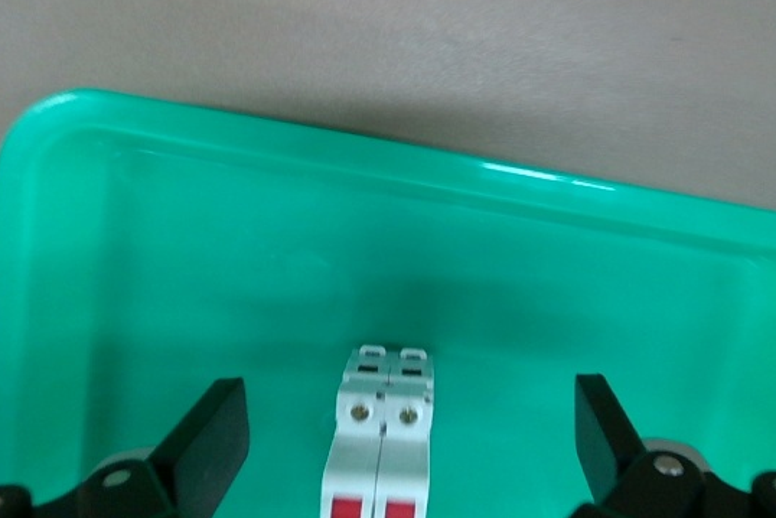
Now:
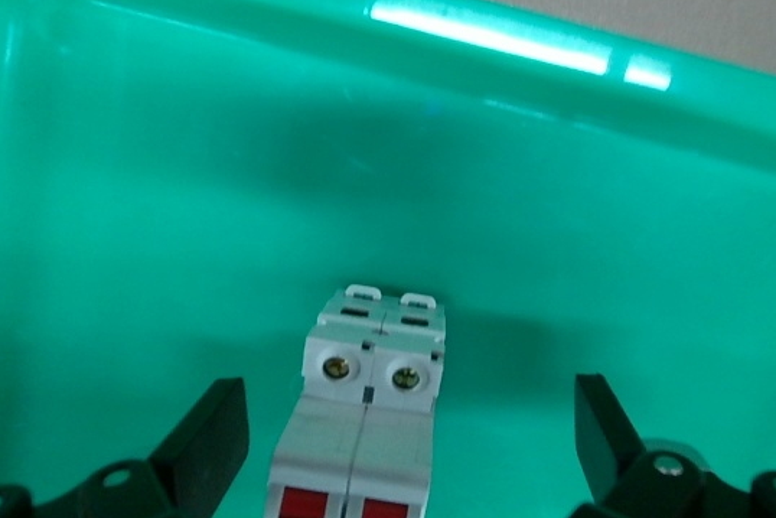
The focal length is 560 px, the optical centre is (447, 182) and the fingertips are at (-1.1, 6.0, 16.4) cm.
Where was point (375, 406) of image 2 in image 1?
[388, 436]
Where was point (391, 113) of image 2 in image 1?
[385, 219]
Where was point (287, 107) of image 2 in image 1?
[307, 220]
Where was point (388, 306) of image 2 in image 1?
[392, 360]
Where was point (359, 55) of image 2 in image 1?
[359, 183]
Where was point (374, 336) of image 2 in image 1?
[384, 387]
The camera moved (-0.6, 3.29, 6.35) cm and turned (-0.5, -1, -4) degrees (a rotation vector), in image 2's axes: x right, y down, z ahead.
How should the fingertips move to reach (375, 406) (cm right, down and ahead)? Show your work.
In image 1: (388, 436)
Lens distortion: small, but the shift is too small to rely on once the turn is undone
Depth ≈ 14.2 cm
Right of the camera = (x − centre x) × depth / focal length = (375 − 447) × 14.2 / 560 = -1.8 cm
Down from the camera = (y − centre y) × depth / focal length = (406 − 182) × 14.2 / 560 = 5.7 cm
Offset = (right, down, depth) − fingertips = (-1.8, 5.7, 14.2) − (-1.1, 6.0, 16.4) = (-0.7, -0.3, -2.2) cm
Between the fingers? yes
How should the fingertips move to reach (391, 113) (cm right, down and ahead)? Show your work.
In image 1: (385, 219)
Lens distortion: small
Without the rotation = (385, 219) rotated by (0.5, 1, 4) degrees = (393, 210)
Shift in y = 210 − 113 = 97 px
Pixels from centre = 210 − 182 = 28 px
Depth = (focal length × move down − pixels from centre × move ahead) / shift = (560 × 3.29 − 28 × 6.35) / 97 = (1842.4 − 177.8) / 97 = 1664.6 / 97 = 17.2 cm
Right of the camera = (x − centre x) × depth / focal length = (391 − 447) × 17.2 / 560 = -1.7 cm
Down from the camera = (y − centre y) × depth / focal length = (113 − 182) × 17.2 / 560 = -2.1 cm
Offset = (right, down, depth) − fingertips = (-1.7, -2.1, 17.2) − (-1.1, 6.0, 16.4) = (-0.6, -8.1, 0.8) cm
Between the fingers? no
